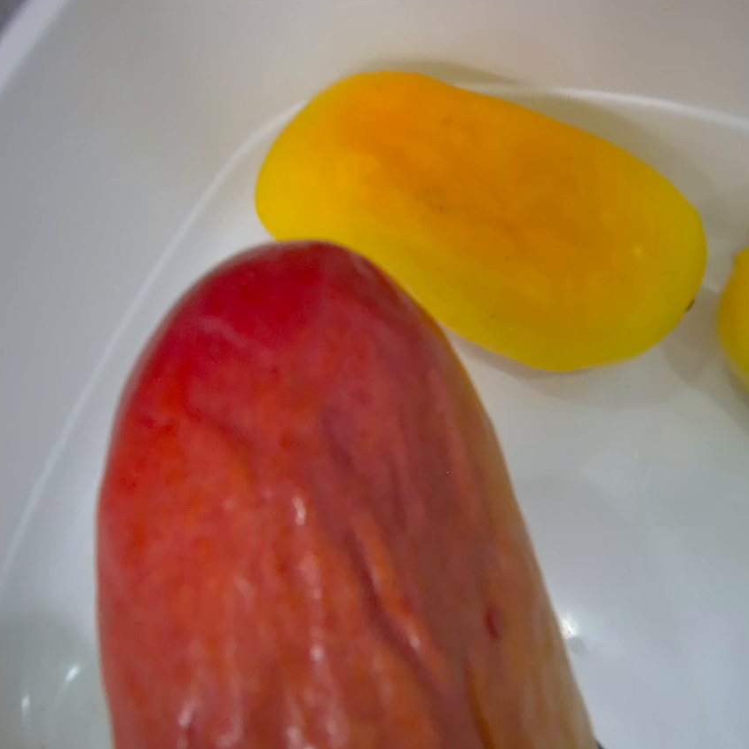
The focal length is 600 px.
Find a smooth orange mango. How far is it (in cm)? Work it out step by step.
Pixel: (542, 243)
Endpoints: (299, 113), (681, 316)
Span in the image = sqrt((681 - 299)**2 + (316 - 113)**2) = 433 px
Actual span ~ 11.9 cm
Distance = focal length * actual span / span in the image = 600 * 11.9 / 433 = 16.5 cm
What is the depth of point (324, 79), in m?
0.176
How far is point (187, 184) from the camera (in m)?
0.185
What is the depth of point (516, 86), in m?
0.162
